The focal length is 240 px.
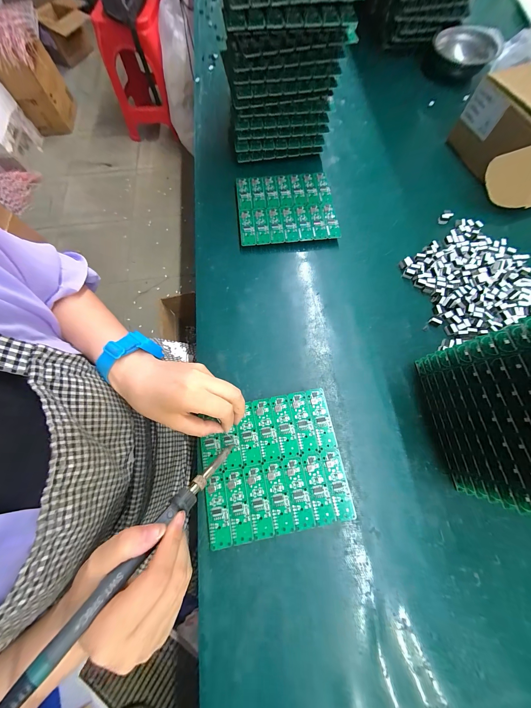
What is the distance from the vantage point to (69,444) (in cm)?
18.2

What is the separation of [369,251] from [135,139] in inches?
67.60

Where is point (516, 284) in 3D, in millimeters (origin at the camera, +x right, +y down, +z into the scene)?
(346, -96, 327)

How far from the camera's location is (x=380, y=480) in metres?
0.264

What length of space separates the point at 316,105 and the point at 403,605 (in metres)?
0.641

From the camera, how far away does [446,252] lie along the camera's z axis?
1.124 ft

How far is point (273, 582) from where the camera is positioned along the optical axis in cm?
23.6

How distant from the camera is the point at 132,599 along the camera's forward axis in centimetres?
15.5

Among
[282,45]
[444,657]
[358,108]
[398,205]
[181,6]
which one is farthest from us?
[181,6]

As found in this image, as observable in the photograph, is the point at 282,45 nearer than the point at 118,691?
Yes

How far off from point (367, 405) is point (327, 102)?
1.499 ft

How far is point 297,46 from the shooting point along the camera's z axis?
29.9 centimetres

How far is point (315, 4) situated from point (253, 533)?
22.72 inches

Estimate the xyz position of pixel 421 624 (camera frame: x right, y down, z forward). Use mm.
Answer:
(148, 257, 225)

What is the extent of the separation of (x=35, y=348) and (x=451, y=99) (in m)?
0.803

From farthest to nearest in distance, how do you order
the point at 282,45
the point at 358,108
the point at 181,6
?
the point at 181,6, the point at 358,108, the point at 282,45

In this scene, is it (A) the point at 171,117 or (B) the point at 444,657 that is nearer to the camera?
(B) the point at 444,657

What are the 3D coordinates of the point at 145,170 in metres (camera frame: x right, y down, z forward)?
(-0.667, -1.017, 1.314)

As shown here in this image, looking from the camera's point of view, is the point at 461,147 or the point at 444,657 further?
the point at 461,147

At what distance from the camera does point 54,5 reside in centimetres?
134.9

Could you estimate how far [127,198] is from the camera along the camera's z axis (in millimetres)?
1234

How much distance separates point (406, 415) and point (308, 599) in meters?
0.216

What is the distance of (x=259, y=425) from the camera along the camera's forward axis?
27.3 cm
